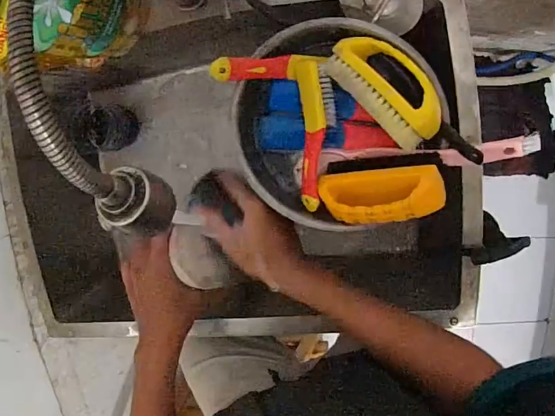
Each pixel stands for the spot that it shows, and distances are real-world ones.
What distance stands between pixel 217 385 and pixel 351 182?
1.173 ft

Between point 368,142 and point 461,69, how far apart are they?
0.448ft

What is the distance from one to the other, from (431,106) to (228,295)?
30.3 cm

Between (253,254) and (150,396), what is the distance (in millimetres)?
182

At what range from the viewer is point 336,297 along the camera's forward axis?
40.9 cm

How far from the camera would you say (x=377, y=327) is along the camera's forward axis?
384 mm

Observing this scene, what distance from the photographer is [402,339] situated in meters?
0.37

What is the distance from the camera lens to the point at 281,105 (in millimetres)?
428

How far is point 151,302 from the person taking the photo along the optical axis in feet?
1.36

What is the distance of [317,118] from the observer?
400mm

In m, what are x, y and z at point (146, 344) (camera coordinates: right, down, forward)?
(-0.139, 0.141, 0.413)

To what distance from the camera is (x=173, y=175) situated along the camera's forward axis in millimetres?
681

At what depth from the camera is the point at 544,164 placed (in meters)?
1.09

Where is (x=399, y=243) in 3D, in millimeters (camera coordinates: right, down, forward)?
(189, 49, 635)

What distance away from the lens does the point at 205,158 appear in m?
0.68

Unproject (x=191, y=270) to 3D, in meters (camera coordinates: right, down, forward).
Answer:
(-0.090, 0.064, 0.432)
